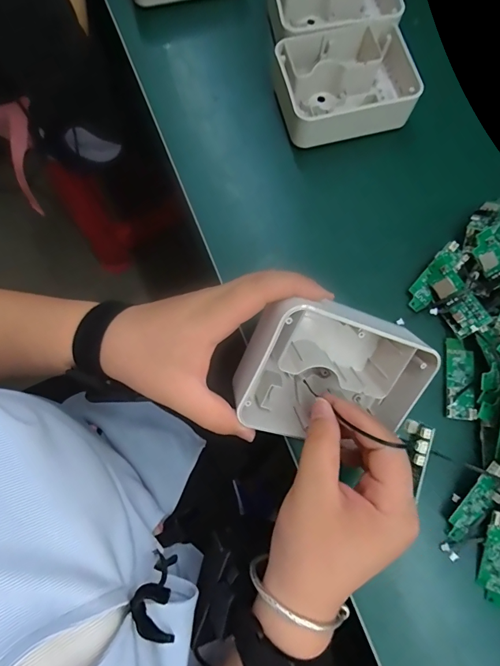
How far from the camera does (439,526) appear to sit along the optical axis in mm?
314

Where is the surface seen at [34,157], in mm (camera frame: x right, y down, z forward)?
(-378, -308, 661)

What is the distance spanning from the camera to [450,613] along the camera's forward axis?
0.972 ft

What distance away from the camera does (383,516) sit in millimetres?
211

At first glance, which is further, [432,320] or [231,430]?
[432,320]

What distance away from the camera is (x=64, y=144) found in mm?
629

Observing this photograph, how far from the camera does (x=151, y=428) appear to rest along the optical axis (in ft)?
1.20

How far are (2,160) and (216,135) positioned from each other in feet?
3.45

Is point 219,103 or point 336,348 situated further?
point 219,103

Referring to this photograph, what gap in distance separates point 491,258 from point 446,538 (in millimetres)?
243

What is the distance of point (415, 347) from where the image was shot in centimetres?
25.9

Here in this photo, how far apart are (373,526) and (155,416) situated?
23.1 centimetres

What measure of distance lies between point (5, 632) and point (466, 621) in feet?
1.06

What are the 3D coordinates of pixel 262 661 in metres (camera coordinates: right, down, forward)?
(0.008, 0.191, 0.218)

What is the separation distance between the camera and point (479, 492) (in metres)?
0.30

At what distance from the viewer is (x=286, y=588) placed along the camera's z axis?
8.66 inches

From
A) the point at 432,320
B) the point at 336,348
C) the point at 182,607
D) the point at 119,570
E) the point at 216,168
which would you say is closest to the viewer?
the point at 119,570

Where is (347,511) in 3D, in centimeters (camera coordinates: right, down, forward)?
(5.6, 10.3, 21.6)

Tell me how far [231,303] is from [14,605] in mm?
182

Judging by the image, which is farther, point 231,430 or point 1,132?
point 1,132

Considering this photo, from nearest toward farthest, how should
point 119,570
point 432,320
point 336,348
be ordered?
point 119,570 → point 336,348 → point 432,320

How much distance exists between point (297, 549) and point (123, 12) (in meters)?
0.55

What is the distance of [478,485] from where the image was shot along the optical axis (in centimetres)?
30.1
